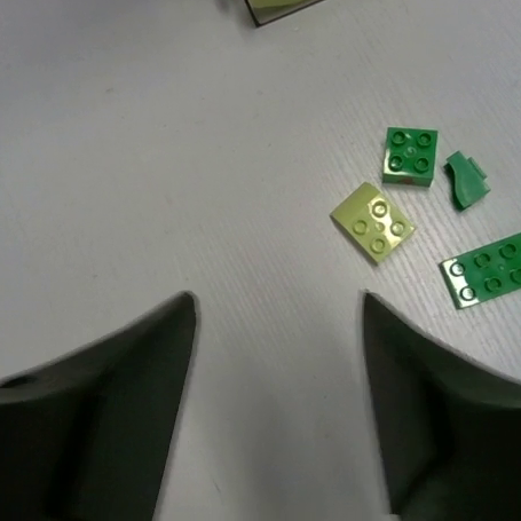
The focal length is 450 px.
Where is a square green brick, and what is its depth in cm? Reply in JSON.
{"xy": [372, 222], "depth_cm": 27.9}
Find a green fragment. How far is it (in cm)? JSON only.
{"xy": [489, 271], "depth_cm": 27.3}
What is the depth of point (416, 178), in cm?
28.3
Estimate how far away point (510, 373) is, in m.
0.272
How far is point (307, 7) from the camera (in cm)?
32.7
